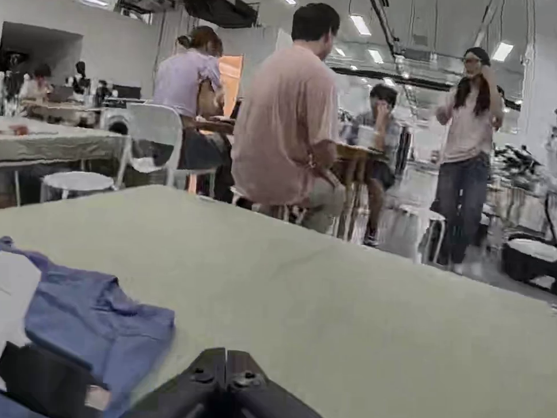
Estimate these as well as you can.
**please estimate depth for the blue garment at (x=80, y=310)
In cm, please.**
roughly 41.4cm

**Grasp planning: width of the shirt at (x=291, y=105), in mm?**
roughly 385mm

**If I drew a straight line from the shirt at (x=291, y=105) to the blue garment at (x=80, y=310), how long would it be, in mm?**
roughly 1119mm

